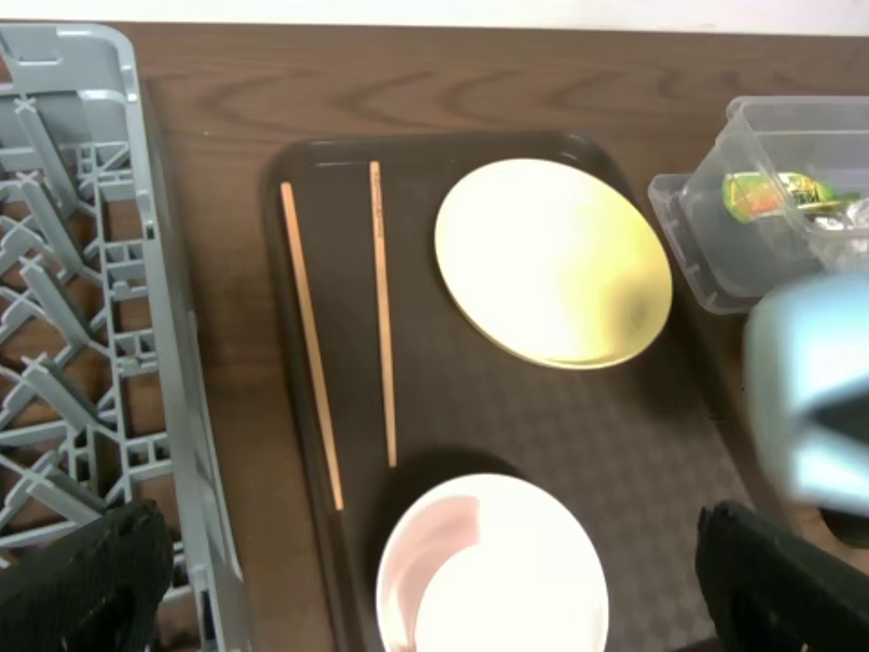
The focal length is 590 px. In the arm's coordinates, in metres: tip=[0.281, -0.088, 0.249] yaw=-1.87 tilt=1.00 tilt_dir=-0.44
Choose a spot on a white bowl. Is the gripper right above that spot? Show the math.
White bowl: at (491, 582)
Where the gripper would land: (325, 624)
Error right in the image ≈ 0.088 m
Error up in the image ≈ 0.022 m
Image right, in the arm's axes = (cos(yaw), sin(yaw)) = (cos(-1.87), sin(-1.87)) = (-0.295, -0.956)
Image up, in the arm's axes = (-sin(yaw), cos(yaw)) = (0.956, -0.295)
Move = error right × image right + error up × image up = 0.088 × (-0.295, -0.956) + 0.022 × (0.956, -0.295) = (-0.005, -0.091) m
New position = tip + move = (0.281, -0.088) + (-0.005, -0.091) = (0.276, -0.179) m
Distance to move = √((-0.005)² + (-0.091)²) = 0.091 m
Lined up (within 0.02 m)? 0.091 ≥ 0.02, so no
